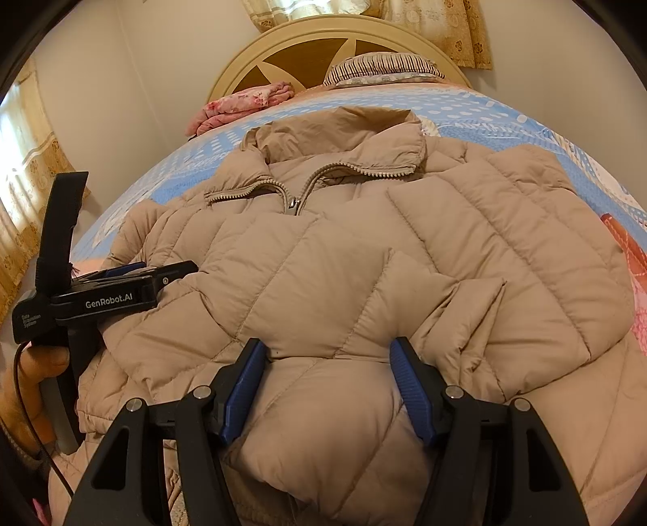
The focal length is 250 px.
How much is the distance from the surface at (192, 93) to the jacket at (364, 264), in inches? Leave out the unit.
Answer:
86
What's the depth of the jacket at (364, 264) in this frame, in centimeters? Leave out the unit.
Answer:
12
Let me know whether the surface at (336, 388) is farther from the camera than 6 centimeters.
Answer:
yes
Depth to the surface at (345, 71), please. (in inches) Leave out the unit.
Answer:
38
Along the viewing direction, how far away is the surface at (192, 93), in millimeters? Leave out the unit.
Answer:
1335
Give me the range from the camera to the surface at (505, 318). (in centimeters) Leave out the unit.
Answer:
9
